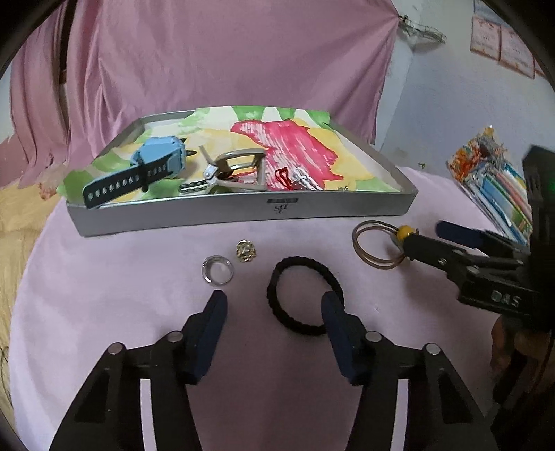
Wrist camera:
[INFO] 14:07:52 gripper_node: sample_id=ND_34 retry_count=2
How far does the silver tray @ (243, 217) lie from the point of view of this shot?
16.3cm

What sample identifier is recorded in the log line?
ND_34

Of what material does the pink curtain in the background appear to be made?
The pink curtain appears to be made of fabric.

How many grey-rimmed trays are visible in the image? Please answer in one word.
One

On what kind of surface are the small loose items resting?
A pale pinkish flat surface

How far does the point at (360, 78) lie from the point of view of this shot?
77.3cm

